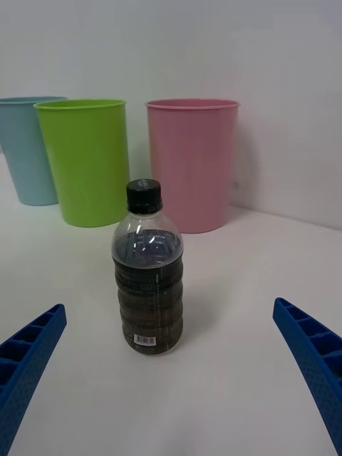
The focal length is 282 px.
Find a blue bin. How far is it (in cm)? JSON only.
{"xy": [27, 150], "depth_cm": 58.5}
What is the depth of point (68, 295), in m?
0.390
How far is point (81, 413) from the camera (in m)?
0.252
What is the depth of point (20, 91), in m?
0.845
